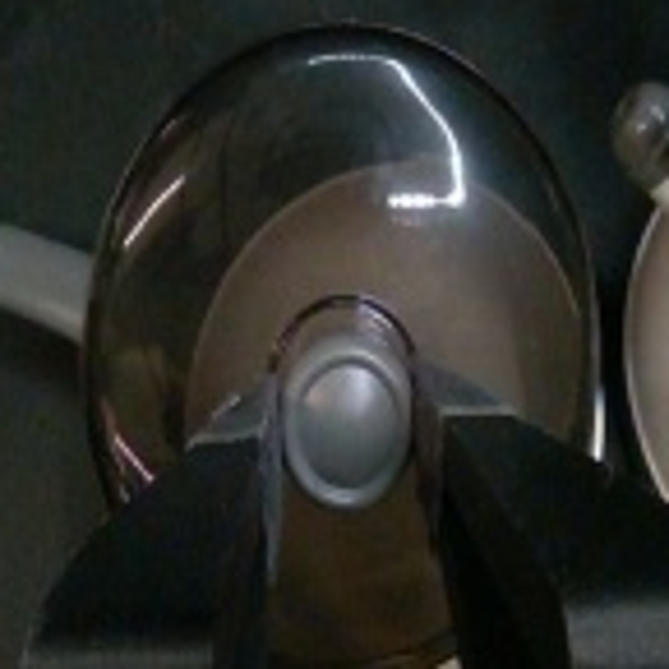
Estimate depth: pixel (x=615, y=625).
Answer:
7.3 cm.
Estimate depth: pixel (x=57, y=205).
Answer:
28.3 cm.
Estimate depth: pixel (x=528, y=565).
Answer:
8.3 cm.
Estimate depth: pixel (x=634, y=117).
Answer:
18.3 cm.
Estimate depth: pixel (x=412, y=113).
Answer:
14.8 cm.
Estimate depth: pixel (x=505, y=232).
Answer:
15.0 cm.
